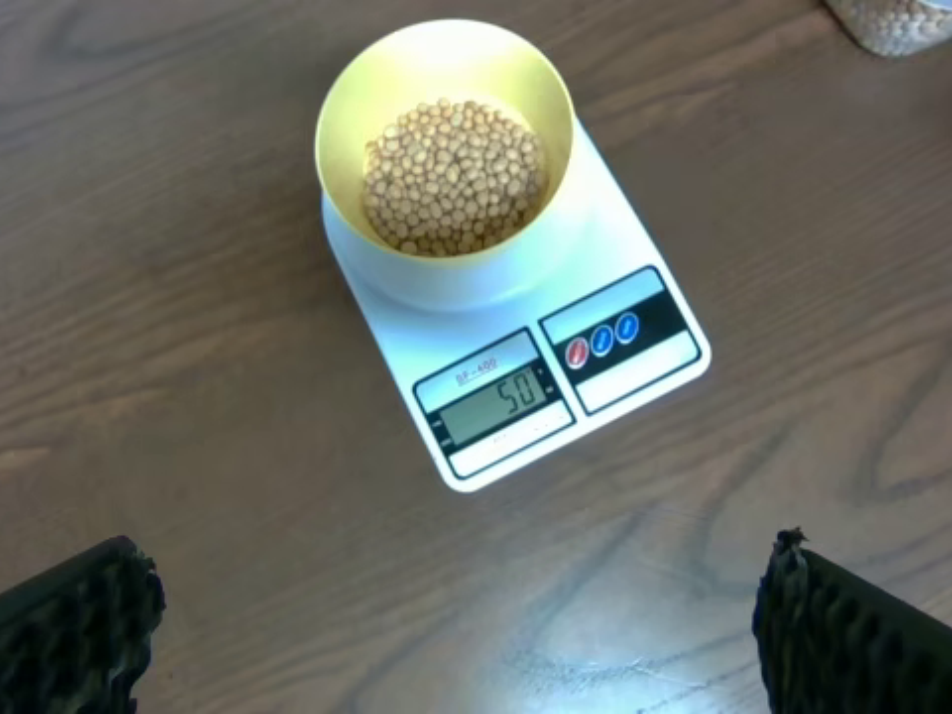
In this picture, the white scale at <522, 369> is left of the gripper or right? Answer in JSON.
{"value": "right"}
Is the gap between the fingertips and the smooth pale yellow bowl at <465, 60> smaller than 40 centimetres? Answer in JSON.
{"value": true}
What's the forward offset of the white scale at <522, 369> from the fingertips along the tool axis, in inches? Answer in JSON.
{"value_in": 8.7}
